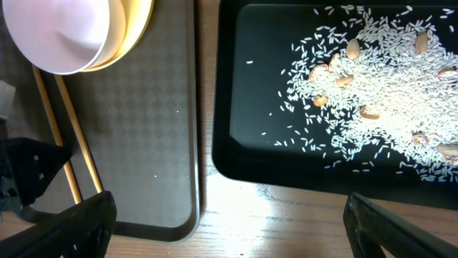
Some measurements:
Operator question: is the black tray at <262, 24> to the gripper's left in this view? No.
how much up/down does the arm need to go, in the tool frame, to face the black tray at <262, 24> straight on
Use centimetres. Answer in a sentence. It's 6.9 cm up.
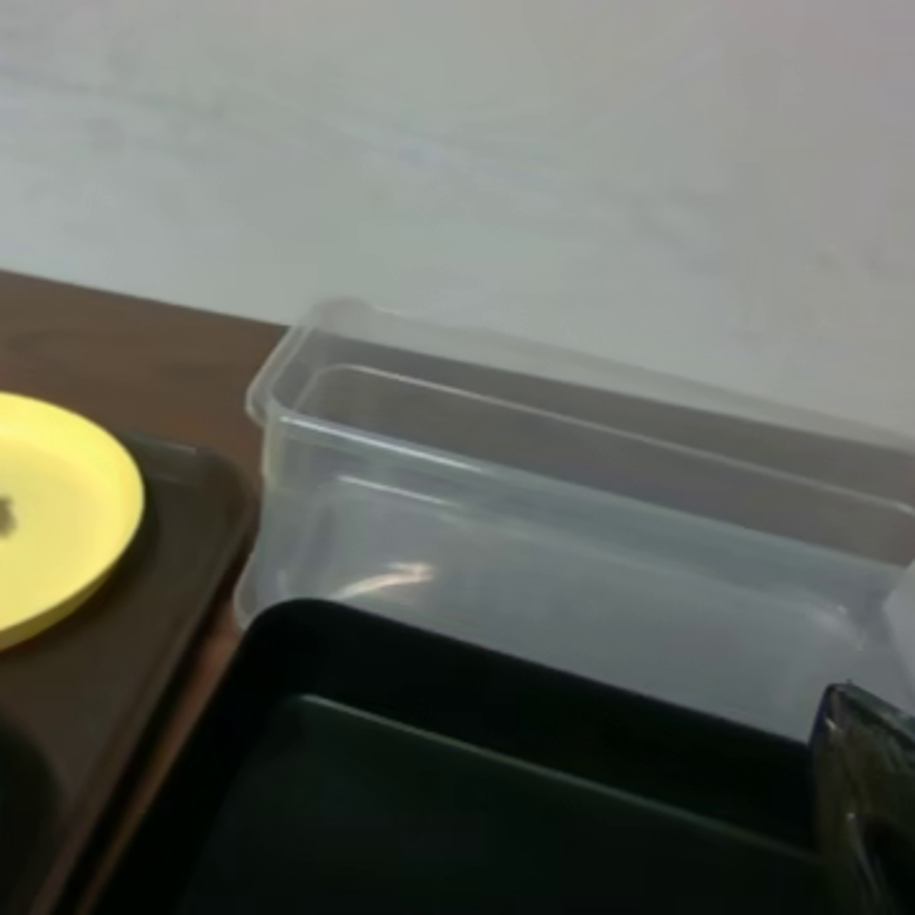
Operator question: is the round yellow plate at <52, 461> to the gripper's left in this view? Yes.
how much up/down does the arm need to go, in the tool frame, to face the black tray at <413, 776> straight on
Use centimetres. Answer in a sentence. It's 15.6 cm down.
